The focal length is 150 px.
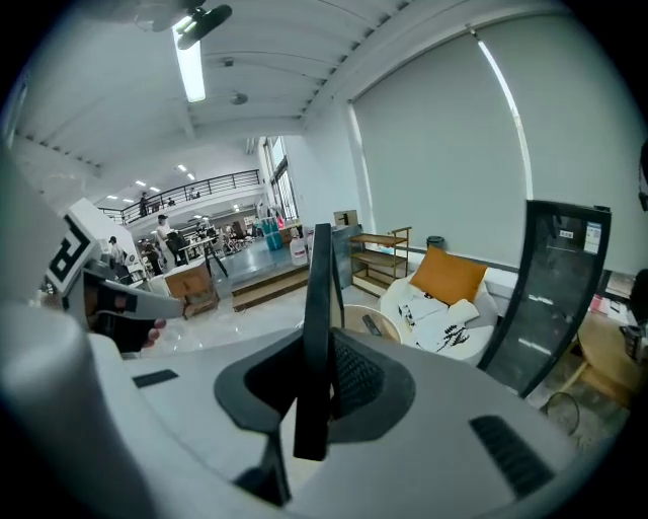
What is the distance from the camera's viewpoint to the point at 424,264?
1.208m

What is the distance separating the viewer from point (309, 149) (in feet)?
8.470

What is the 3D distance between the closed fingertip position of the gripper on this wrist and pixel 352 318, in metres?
0.958

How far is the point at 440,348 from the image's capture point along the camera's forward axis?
722 mm

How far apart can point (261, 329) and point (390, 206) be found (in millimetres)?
2115

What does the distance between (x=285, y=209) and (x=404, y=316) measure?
5.806 meters

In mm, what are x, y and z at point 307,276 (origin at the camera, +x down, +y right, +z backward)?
(357, -254, -2470)

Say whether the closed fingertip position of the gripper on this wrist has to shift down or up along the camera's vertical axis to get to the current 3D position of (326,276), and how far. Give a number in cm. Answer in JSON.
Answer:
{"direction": "up", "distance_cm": 3.7}

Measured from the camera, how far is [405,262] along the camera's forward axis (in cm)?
150.6

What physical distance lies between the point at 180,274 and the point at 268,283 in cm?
134.1

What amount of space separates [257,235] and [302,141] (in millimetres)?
4592

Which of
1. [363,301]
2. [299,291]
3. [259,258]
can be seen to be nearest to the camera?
[363,301]

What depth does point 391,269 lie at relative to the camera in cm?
180.7

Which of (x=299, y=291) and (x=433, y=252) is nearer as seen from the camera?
(x=433, y=252)

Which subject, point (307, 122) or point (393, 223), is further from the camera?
point (307, 122)

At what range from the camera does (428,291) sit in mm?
1108

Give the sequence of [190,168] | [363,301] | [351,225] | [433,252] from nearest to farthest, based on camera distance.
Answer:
[433,252]
[363,301]
[351,225]
[190,168]

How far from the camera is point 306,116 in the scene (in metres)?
2.213

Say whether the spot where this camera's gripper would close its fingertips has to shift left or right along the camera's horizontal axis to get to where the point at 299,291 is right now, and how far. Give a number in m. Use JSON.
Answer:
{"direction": "left", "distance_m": 0.344}

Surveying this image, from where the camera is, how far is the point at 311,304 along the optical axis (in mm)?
99

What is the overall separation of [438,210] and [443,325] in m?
1.074

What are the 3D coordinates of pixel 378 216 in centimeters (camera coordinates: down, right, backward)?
(-52.5, 76.6, -201.0)

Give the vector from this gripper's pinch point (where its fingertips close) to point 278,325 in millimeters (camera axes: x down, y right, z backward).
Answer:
(733, -474, -1447)

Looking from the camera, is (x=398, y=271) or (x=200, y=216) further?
(x=200, y=216)

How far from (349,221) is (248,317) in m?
1.908

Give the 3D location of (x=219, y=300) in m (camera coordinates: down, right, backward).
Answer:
(0.795, -1.782, -2.277)

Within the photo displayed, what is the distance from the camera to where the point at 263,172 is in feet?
20.133
